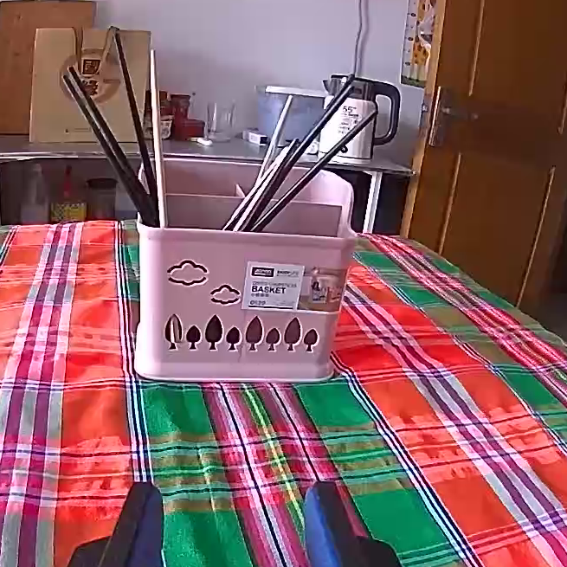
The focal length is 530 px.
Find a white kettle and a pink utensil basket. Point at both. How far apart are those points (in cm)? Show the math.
White kettle: at (366, 91), depth: about 125.5 cm
Pink utensil basket: at (232, 306), depth: about 36.0 cm
Difference across the image: about 75.8 cm
Depth difference = 125.5 - 36.0 = 89.5 cm
Total distance = sqrt(difference across the image^2 + depth difference^2) = sqrt(75.8^2 + 89.5^2) = 117.3 cm
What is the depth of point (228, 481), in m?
0.29
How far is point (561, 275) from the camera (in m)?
2.90
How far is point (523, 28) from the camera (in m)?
1.26
